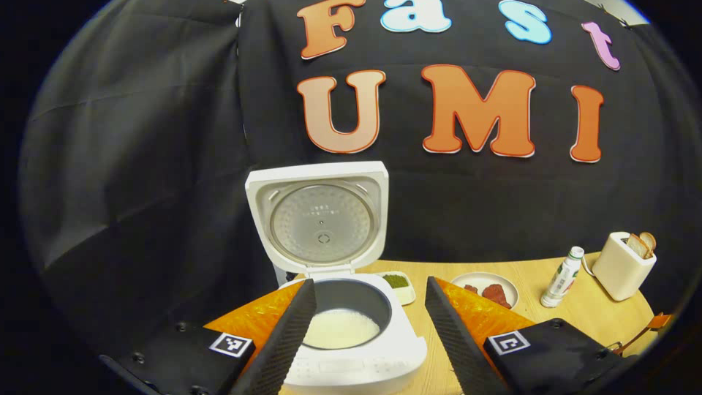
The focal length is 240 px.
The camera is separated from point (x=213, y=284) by 74.0 cm.
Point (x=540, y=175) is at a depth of 52.5 cm.
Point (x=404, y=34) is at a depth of 56.1 cm.
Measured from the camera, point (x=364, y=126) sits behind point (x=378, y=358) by 48.0 cm.
